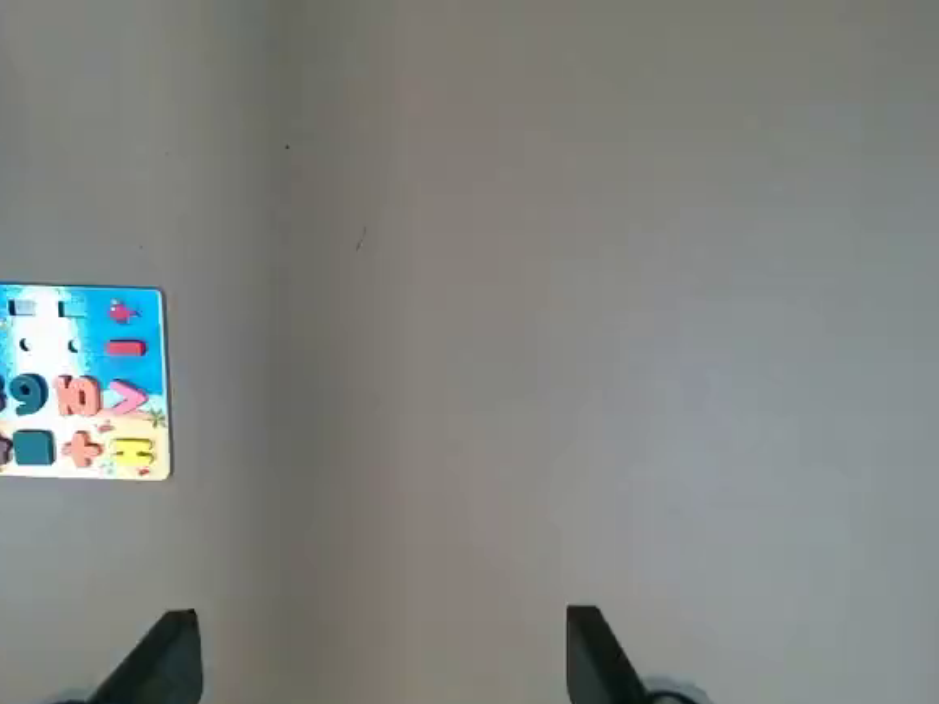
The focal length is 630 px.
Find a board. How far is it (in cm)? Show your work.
Location: (34, 381)
Opposite edges: (33, 476), (39, 286)
Apparent size = √((39 − 33)² + (476 − 286)²) = 190 px
Physical size ≈ 18.0 cm
Distance from the camera = focal length × physical size / apparent size = 630 × 18.0 / 190 = 59.7 cm
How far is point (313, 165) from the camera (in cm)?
53.5
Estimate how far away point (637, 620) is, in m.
0.60
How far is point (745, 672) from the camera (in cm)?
61.2
